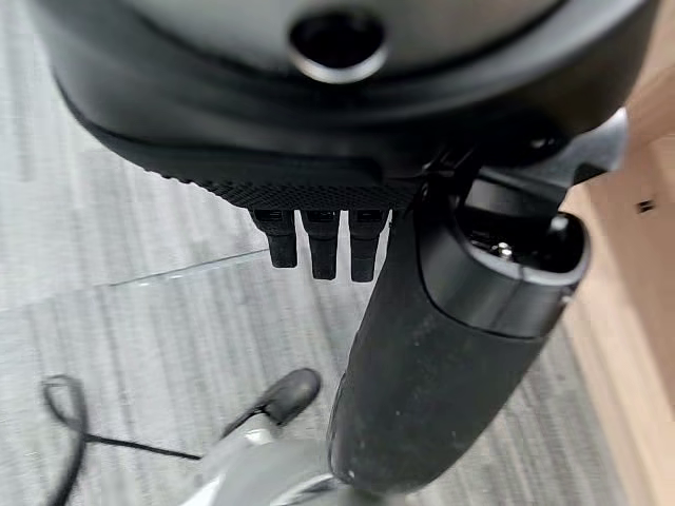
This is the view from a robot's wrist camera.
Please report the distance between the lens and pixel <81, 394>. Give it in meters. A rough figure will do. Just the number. 0.50
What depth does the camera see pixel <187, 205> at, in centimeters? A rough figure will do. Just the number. 58
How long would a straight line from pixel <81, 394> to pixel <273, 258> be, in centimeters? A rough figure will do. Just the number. 54
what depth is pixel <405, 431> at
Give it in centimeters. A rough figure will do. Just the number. 8
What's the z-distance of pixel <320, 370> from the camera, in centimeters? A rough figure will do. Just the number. 56
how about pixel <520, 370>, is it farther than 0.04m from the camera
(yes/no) yes
